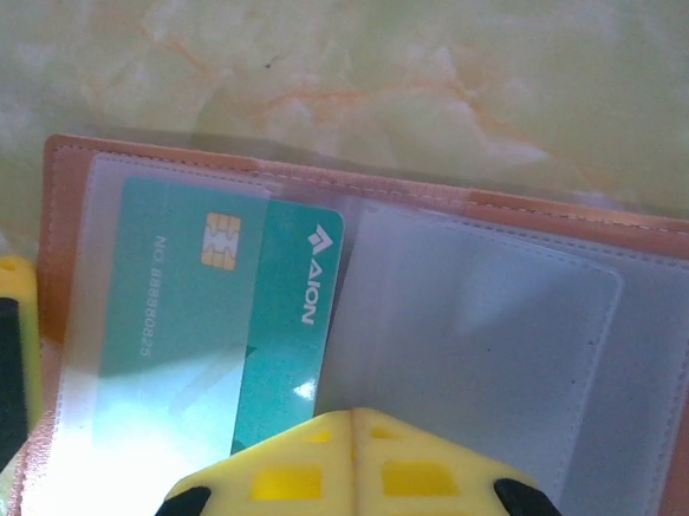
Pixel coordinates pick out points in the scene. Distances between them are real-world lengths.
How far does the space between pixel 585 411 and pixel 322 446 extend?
52mm

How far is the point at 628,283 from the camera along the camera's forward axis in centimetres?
8.6

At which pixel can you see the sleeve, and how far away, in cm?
(138, 322), 10.6 cm

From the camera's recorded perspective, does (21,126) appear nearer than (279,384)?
No

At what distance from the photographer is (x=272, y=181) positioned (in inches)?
3.94

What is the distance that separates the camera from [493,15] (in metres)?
0.09

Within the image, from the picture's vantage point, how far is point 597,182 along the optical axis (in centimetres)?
8.7

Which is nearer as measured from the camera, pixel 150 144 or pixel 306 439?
pixel 306 439

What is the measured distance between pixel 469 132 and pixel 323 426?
6.3 centimetres

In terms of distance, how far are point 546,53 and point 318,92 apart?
0.05m

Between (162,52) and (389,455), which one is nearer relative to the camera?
(389,455)

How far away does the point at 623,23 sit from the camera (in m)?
0.09

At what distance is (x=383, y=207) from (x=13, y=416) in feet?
0.29

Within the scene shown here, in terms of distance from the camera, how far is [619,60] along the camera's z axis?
0.09 meters

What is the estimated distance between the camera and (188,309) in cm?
10.1

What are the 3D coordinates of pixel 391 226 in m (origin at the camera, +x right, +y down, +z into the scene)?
(0.010, -0.007, 0.094)

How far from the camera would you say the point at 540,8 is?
8.8 cm

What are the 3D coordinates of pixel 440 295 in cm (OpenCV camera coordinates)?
(1.9, 0.8, 9.3)

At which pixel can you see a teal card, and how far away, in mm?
[280,334], 96 mm
